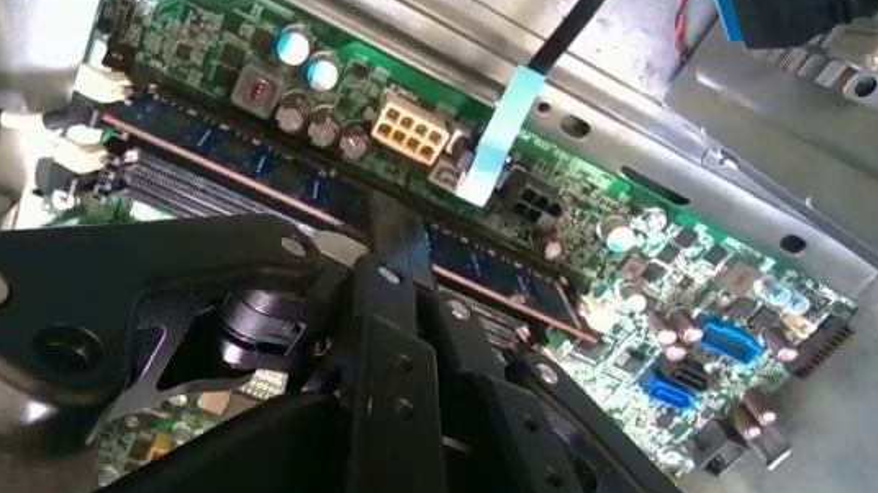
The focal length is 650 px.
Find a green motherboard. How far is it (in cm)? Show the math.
Pixel: (696, 320)
Edge pixels: (95, 31), (777, 388)
Size in pixels = sqrt((777 - 95)^2 + (388 - 31)^2) = 770 px
Physical size: about 24.1 cm
Depth = focal length * physical size / size in pixels = 650 * 24.1 / 770 = 20.3 cm
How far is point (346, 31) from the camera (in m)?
0.169
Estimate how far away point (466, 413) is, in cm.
9.5
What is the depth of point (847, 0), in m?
0.116
